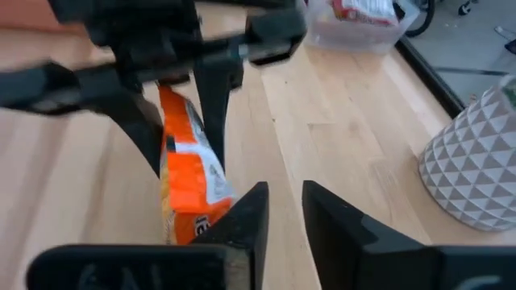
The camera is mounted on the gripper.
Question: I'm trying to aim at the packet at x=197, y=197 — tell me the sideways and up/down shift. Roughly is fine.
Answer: 0.04 metres left and 0.01 metres down to line up with the packet at x=197, y=197.

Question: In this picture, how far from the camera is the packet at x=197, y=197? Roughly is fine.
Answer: Its depth is about 0.12 metres.

